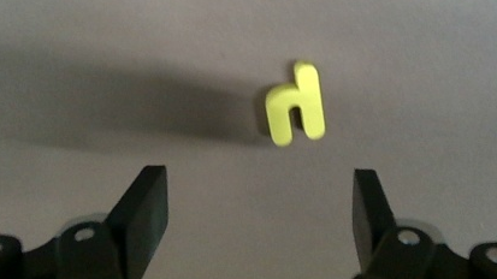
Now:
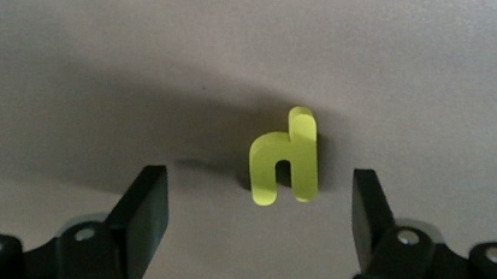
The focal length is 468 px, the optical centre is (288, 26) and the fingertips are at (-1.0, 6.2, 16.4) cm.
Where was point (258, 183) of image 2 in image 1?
[275, 127]
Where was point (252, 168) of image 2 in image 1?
[268, 115]
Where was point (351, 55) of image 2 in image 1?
[340, 14]
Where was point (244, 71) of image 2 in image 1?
[254, 36]
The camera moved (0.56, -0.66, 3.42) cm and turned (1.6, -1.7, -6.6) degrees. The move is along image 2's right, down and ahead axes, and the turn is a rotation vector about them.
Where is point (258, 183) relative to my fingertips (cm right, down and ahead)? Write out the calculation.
Same point in image 1: (275, 127)
Lens distortion: small
Without the rotation = (275, 127) rotated by (-1.6, 1.7, 6.6) degrees = (276, 139)
Shift in y = 139 - 183 = -44 px
Pixels from centre = 139 - 26 = 113 px
Depth = (focal length × move down - pixels from centre × move ahead) / shift = (468 × (-0.66) - 113 × 3.42) / (-44) = (-308.88 - 386.46) / (-44) = -695.34 / (-44) = 15.8 cm
Right of the camera = (x - centre x) × depth / focal length = (258 - 288) × 15.8 / 468 = -1.0 cm
Down from the camera = (y - centre y) × depth / focal length = (183 - 26) × 15.8 / 468 = 5.3 cm
From the fingertips = (right, down, depth) - fingertips = (-1.0, 5.3, 15.8) - (-1.0, 6.2, 16.4) = (0.0, -0.9, -0.6) cm
Between the fingers? yes
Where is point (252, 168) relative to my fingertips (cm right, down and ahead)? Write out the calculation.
Same point in image 1: (268, 115)
Lens distortion: small
Without the rotation = (268, 115) rotated by (-1.6, 1.7, 6.6) degrees = (271, 126)
Shift in y = 126 - 168 = -42 px
Pixels from centre = 126 - 26 = 100 px
Depth = (focal length × move down - pixels from centre × move ahead) / shift = (468 × (-0.66) - 100 × 3.42) / (-42) = (-308.88 - 342) / (-42) = -650.88 / (-42) = 15.5 cm
Right of the camera = (x - centre x) × depth / focal length = (252 - 288) × 15.5 / 468 = -1.2 cm
Down from the camera = (y - centre y) × depth / focal length = (168 - 26) × 15.5 / 468 = 4.7 cm
From the fingertips = (right, down, depth) - fingertips = (-1.2, 4.7, 15.5) - (-1.0, 6.2, 16.4) = (-0.2, -1.5, -0.9) cm
Between the fingers? maybe
